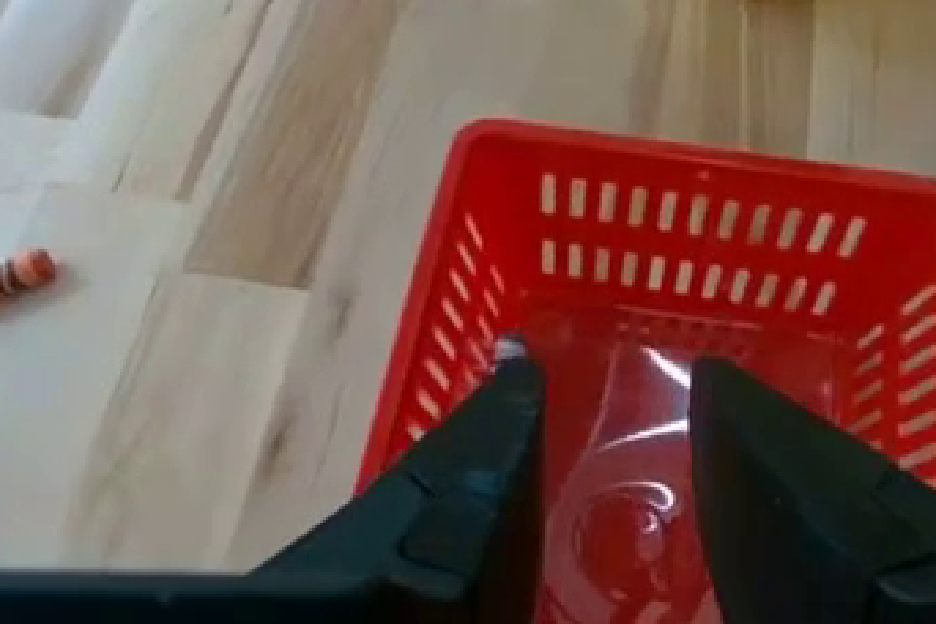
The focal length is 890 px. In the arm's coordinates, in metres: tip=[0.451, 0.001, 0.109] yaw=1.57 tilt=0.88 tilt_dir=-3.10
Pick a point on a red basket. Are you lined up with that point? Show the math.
Red basket: at (759, 225)
Going straight down, the gripper lands at: (615, 575)
Gap right in the picture ≈ 0.036 m
Gap up in the picture ≈ 0.071 m
Picture right, in the arm's axes = (cos(yaw), sin(yaw)) = (cos(1.57), sin(1.57)) = (0.001, 1.000)
Picture up, in the arm's axes = (-sin(yaw), cos(yaw)) = (-1.000, 0.001)
Move = gap right · picture right + gap up · picture up = 0.036 · (0.001, 1.000) + 0.071 · (-1.000, 0.001) = (-0.071, 0.036) m
Goal = tip + move = (0.451, 0.001) + (-0.071, 0.036) = (0.380, 0.037) m
Distance to move = √((-0.071)² + 0.036²) = 0.080 m
Lined up (within 0.02 m)? 0.080 ≥ 0.02, so no
